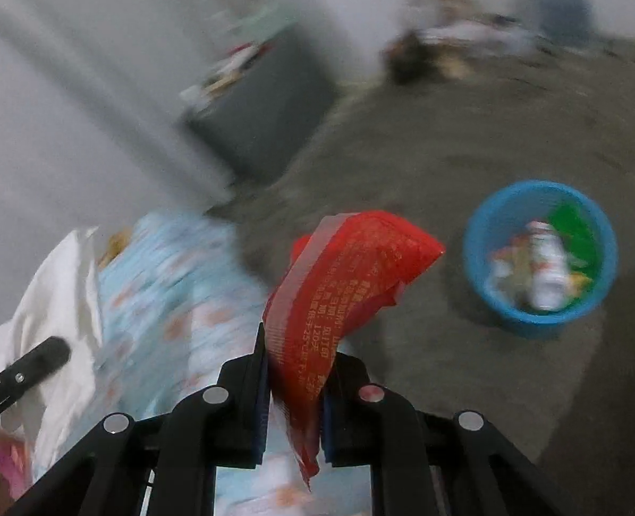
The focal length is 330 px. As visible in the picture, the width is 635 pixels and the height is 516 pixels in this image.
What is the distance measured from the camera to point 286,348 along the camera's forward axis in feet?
0.26

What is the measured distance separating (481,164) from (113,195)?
50.26 inches

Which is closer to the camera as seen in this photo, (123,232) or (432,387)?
(123,232)

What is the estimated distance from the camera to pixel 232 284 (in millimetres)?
379

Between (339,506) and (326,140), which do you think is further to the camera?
(326,140)

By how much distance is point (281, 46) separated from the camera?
3.588 feet

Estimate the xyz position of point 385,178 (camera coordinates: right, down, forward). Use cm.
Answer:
(21.3, -24.4, 98.3)

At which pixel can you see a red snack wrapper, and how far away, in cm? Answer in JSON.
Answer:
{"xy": [347, 275], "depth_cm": 7.9}

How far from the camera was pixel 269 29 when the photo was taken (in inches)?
43.18

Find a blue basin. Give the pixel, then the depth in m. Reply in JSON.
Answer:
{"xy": [480, 243], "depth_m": 0.510}

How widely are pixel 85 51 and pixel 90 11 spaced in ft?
0.76

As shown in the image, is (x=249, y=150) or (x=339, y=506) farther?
(x=249, y=150)

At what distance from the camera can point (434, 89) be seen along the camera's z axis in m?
1.08

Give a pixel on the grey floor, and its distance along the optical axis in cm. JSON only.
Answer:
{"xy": [453, 142], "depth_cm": 91.0}

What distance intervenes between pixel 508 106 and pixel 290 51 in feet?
2.78

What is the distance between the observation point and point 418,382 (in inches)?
24.98

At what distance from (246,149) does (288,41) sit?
0.49m

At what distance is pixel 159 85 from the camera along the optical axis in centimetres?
111.1

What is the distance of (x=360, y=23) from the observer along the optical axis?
1161 millimetres

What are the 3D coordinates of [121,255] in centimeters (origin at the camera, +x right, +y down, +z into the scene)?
(-34.4, -0.4, 50.6)
